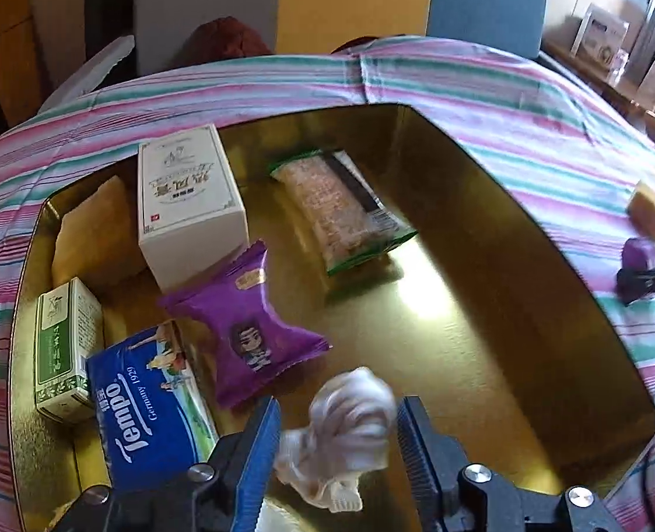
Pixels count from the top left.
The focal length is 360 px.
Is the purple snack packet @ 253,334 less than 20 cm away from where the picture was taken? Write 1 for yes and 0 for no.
1
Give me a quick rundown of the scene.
A shallow metallic tray sits on a striped tablecloth, holding several small boxes and wrapped packets mostly towards the left. Two gripper fingers reach in from the bottom edge, with a shiny white sculpted figure between them. Some furniture and other items are visible in the background.
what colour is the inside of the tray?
It's a shiny gold.
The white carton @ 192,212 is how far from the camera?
Around 15.8 cm
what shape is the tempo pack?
Roughly rectangular block
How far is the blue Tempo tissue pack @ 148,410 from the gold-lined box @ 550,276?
Around 21.1 cm
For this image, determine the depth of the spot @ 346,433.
Around 11.2 cm
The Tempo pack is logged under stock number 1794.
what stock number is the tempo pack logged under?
It's logged under stock number 1794.
